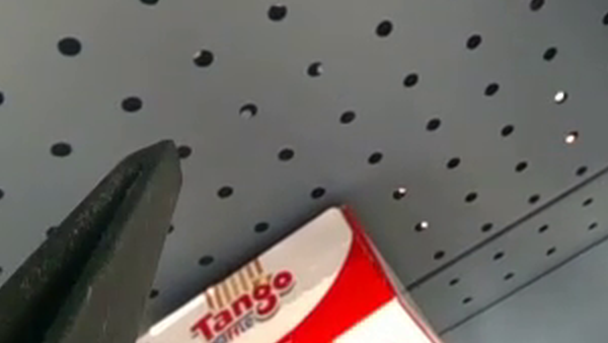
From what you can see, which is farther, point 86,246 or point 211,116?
point 211,116

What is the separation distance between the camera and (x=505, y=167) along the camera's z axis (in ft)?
0.898

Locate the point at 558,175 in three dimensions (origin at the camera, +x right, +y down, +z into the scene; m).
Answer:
(0.114, 0.002, 0.287)

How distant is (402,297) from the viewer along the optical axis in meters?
0.232

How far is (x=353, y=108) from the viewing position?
22.9 centimetres

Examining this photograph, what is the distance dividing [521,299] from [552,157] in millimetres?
98

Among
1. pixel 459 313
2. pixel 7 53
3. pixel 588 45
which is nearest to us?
pixel 7 53

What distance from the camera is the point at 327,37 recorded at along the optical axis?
206 millimetres

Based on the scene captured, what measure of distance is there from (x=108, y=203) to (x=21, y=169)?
0.368 feet

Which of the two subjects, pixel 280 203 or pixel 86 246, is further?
pixel 280 203

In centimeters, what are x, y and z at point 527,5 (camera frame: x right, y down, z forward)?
(7.5, -5.6, 21.9)

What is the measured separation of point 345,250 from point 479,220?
0.291 feet

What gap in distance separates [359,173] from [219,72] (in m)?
0.072

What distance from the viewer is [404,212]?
0.275m

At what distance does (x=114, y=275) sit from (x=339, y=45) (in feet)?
0.427

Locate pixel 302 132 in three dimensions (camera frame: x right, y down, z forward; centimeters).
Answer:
(0.0, -1.3, 23.0)

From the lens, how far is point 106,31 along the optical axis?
185mm

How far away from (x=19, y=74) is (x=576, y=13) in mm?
178

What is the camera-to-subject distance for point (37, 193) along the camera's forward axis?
0.212 m

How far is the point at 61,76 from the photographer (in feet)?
0.622

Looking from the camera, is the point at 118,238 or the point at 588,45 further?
the point at 588,45

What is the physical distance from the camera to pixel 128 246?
10.3cm

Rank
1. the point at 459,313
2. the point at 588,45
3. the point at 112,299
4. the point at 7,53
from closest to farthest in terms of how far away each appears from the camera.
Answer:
1. the point at 112,299
2. the point at 7,53
3. the point at 588,45
4. the point at 459,313
